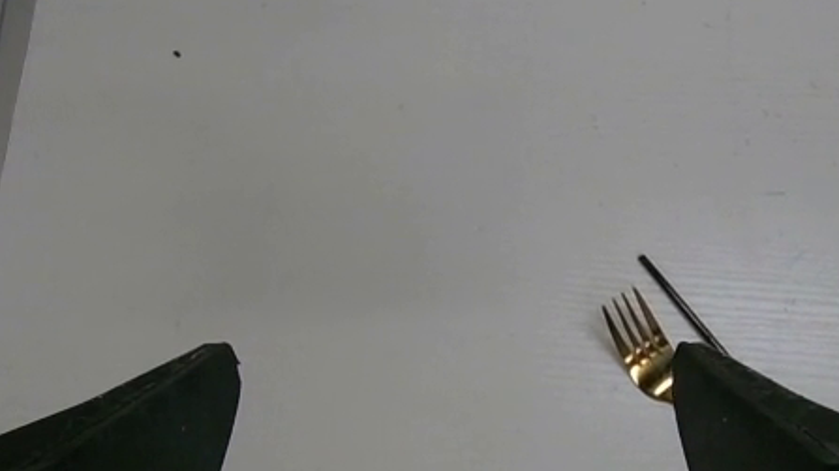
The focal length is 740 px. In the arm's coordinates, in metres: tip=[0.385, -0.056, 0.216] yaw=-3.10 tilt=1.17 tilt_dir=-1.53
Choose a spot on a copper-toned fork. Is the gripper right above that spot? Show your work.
Copper-toned fork: pixel (646, 351)
Where the gripper would land: (465, 432)
Gap right in the picture ≈ 0.086 m
Gap up in the picture ≈ 0.036 m
Picture right, in the arm's axes = (cos(yaw), sin(yaw)) = (cos(-3.10), sin(-3.10)) = (-0.999, -0.042)
Picture up, in the arm's axes = (-sin(yaw), cos(yaw)) = (0.042, -0.999)
Move = gap right × picture right + gap up × picture up = 0.086 × (-0.999, -0.042) + 0.036 × (0.042, -0.999) = (-0.084, -0.040) m
New position = tip + move = (0.385, -0.056) + (-0.084, -0.040) = (0.301, -0.096) m
Length of the move = √((-0.084)² + (-0.040)²) = 0.093 m
Lined up (within 0.02 m)? 0.093 ≥ 0.02, so no
